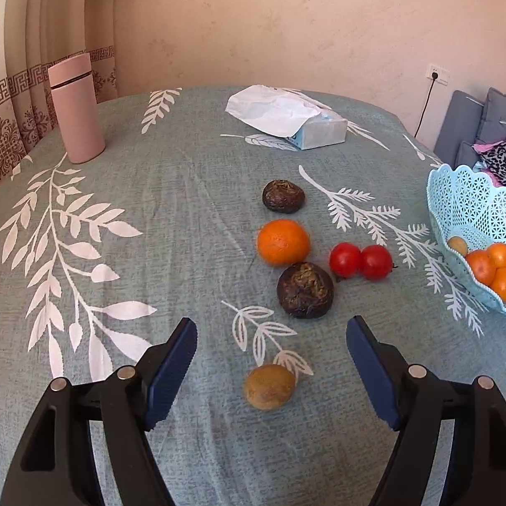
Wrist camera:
- After turning the image 90 degrees clockwise, is the pink tumbler @ [88, 139] above or below the dark wrinkled fruit @ [305, 289]?
A. above B. below
- A. above
- If the brownish kiwi-like fruit @ [268, 387] tows the pink tumbler @ [88, 139] behind it, which way is the pair heading in the image, left or right?
A. left B. right
- B. right
- If the rule is 'grab the brownish kiwi-like fruit @ [268, 387] unless it is farther from the camera than the pink tumbler @ [88, 139]', should the brownish kiwi-like fruit @ [268, 387] be grabbed?
A. yes B. no
- A. yes
- Scanning the photo from top to bottom, do you reach the dark wrinkled fruit @ [305, 289] after the pink tumbler @ [88, 139]?
A. yes B. no
- A. yes
